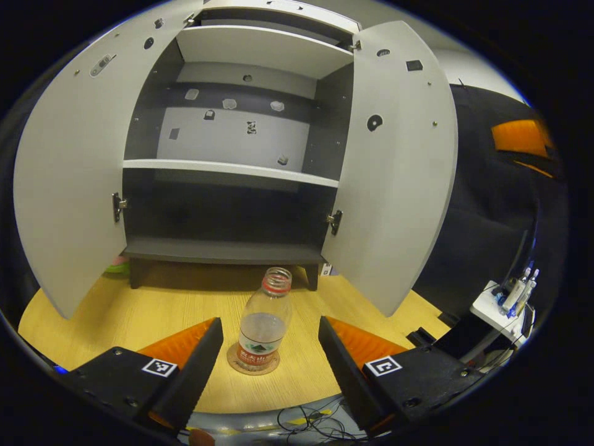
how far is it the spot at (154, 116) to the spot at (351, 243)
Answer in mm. 609 mm
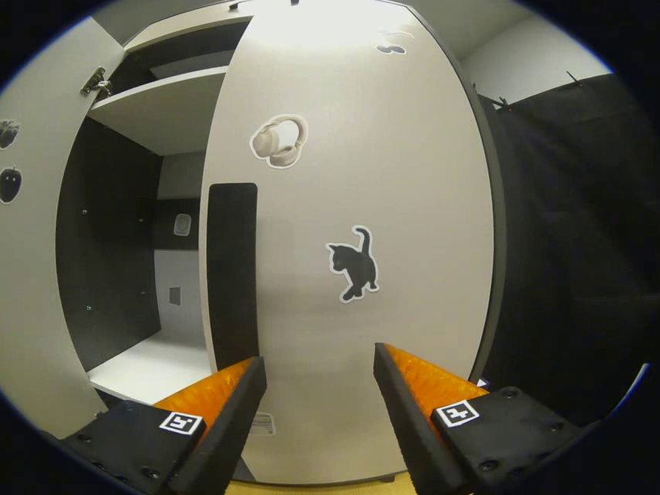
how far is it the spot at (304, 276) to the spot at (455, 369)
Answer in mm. 189 mm
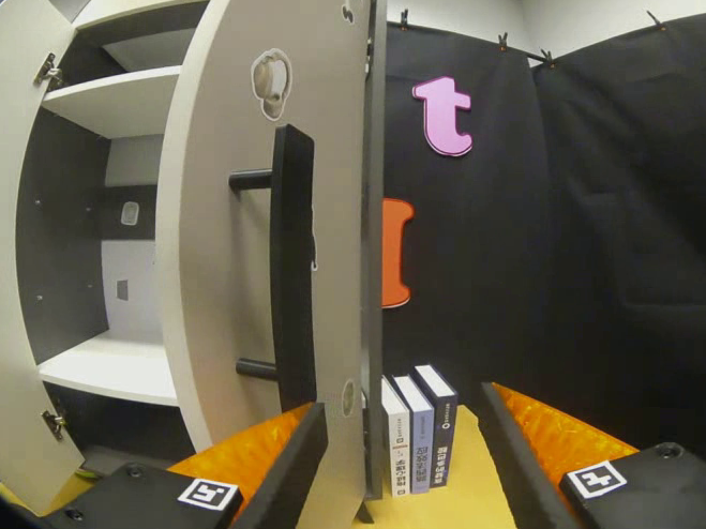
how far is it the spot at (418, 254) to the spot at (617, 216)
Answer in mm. 652 mm
